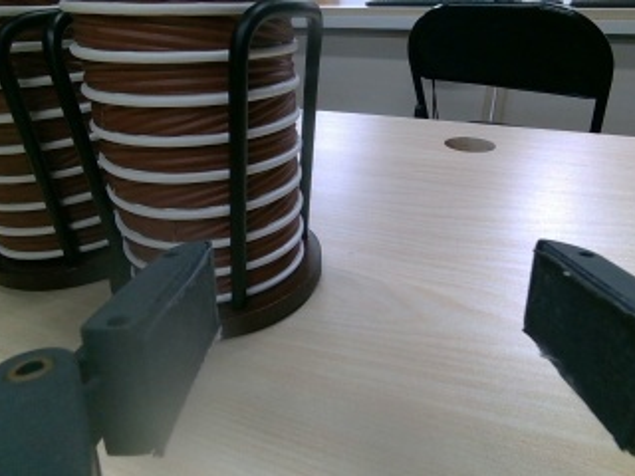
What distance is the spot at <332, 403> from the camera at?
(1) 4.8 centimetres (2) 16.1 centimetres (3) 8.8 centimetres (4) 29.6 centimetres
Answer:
(2)
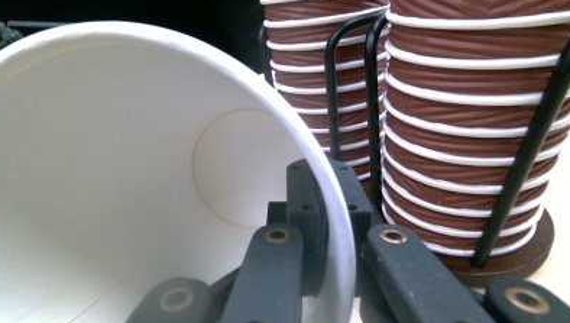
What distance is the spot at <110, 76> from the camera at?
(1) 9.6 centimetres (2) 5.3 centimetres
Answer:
(1)
